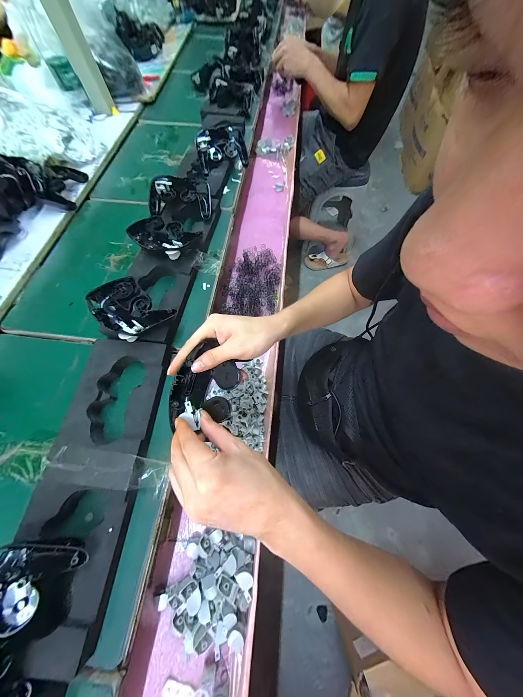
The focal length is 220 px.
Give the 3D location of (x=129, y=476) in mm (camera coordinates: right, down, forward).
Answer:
(-187, 180, 310)

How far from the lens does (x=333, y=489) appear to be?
45.6 cm

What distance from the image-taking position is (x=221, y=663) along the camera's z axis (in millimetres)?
325

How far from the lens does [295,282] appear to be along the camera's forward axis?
4.904 feet

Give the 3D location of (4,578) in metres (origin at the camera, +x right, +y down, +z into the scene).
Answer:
(-0.277, 0.247, 0.236)

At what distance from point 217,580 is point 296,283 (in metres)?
1.447

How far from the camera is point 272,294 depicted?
573 millimetres

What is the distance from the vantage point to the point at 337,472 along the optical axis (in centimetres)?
46.0

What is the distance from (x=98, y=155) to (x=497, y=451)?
1.043m

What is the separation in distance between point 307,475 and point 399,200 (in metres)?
2.124

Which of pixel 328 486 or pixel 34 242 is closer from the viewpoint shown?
pixel 328 486

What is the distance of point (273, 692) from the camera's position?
75.8 centimetres

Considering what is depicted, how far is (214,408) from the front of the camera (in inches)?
11.41

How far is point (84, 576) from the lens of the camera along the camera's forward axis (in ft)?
0.899

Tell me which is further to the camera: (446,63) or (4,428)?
(446,63)

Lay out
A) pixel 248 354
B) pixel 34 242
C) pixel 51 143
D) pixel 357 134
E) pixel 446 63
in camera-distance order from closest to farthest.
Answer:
pixel 248 354
pixel 34 242
pixel 51 143
pixel 357 134
pixel 446 63

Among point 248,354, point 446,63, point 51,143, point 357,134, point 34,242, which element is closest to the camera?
point 248,354

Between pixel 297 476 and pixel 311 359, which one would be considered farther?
pixel 311 359

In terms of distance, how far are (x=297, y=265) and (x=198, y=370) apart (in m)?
1.344

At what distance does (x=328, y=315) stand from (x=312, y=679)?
4.190 feet

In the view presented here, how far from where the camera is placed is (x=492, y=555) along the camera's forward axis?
186 millimetres

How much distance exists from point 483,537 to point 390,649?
0.144 m

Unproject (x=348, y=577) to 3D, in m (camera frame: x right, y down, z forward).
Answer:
(0.085, 0.224, 0.215)
